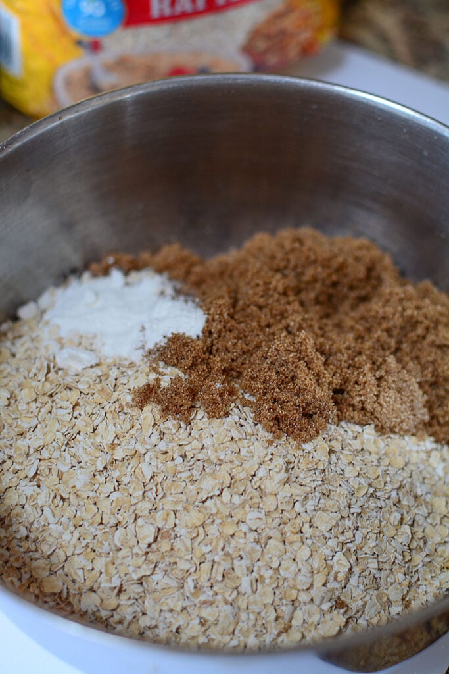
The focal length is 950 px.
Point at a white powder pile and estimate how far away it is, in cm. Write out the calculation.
Position in the image: (118, 314)
Edges: (27, 312), (200, 309)
Apparent span = √((200 − 27)² + (312 − 309)²) = 173 px
True span ≈ 7.2 cm
Depth = focal length × true span ÷ apparent span = 950 × 7.2 ÷ 173 = 39.5 cm
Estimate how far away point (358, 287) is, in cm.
42.3
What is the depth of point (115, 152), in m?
0.419
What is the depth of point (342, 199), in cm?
44.4
